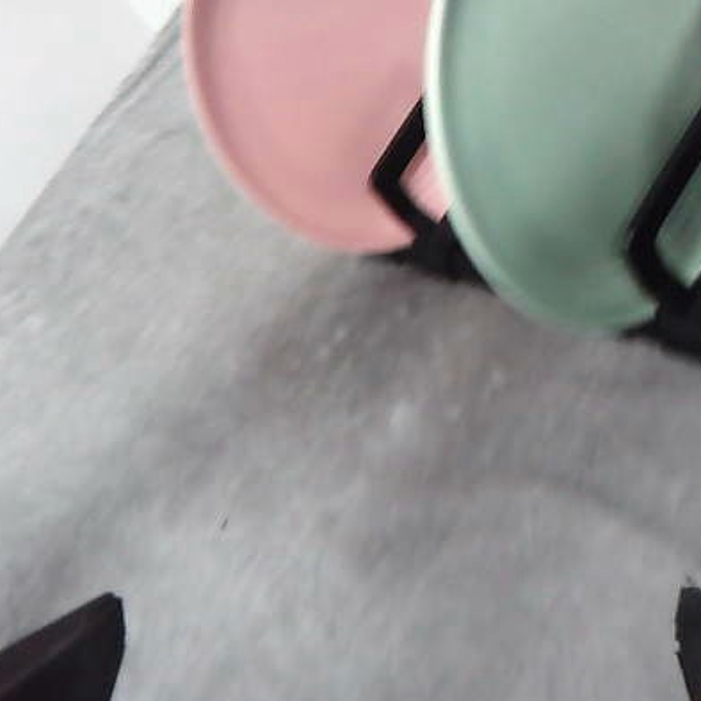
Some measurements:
The green plate located at (561, 102): left or right of the hand?
right
Project the fingertip-to-green plate located at (561, 102) vector onto the approach axis: how long is it?
~26.7 cm
Relative to the claw's center line in the wrist camera, how far up or down is the green plate located at (561, 102)?
7.6 cm up
